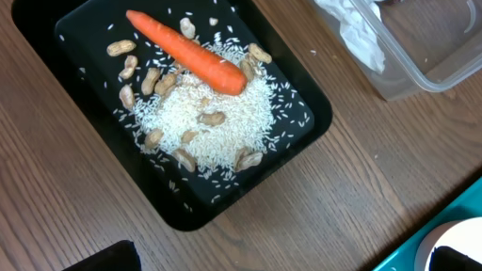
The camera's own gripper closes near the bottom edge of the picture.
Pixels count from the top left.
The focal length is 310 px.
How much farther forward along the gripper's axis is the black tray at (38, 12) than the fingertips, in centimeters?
25.3 cm.
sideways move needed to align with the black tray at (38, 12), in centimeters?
24.1 cm left.
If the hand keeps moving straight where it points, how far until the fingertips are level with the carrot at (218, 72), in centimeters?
21.9 cm.
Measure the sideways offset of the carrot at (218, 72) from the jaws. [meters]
0.062 m left.
